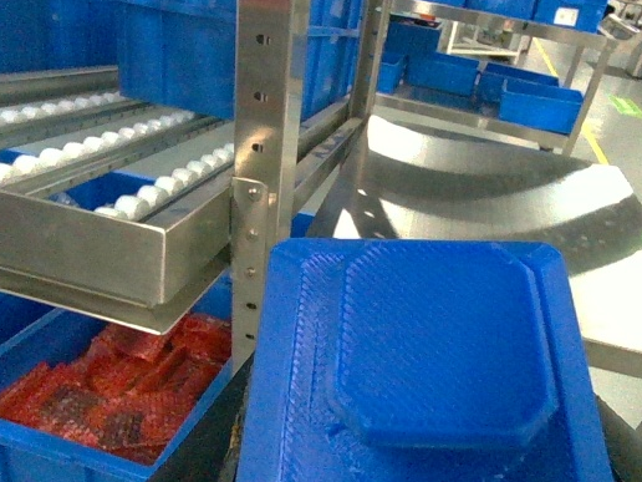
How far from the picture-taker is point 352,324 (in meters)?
0.065

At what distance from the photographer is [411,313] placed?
6.5 cm

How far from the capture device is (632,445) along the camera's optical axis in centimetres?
6.5

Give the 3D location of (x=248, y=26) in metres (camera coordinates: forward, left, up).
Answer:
(0.427, 0.061, 0.180)

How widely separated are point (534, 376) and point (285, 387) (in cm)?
3.1

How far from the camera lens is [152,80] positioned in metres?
0.878

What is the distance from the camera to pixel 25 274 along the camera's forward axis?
1.443 ft

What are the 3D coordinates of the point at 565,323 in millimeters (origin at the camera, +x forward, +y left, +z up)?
(64, -32, -11)

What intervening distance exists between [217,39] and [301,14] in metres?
0.427

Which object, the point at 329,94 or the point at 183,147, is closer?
the point at 183,147

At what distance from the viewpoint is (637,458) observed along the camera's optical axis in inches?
2.48

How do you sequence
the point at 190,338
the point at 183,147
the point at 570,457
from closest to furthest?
the point at 570,457 → the point at 183,147 → the point at 190,338

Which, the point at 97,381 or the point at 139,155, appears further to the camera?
the point at 97,381

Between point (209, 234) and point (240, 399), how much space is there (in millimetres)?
424

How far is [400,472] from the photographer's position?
6.0 centimetres

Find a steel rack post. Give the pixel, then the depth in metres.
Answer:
(254,146), 0.485 metres

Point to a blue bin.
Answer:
[62, 463]

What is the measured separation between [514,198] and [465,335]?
846mm

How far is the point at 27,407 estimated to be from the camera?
2.545ft
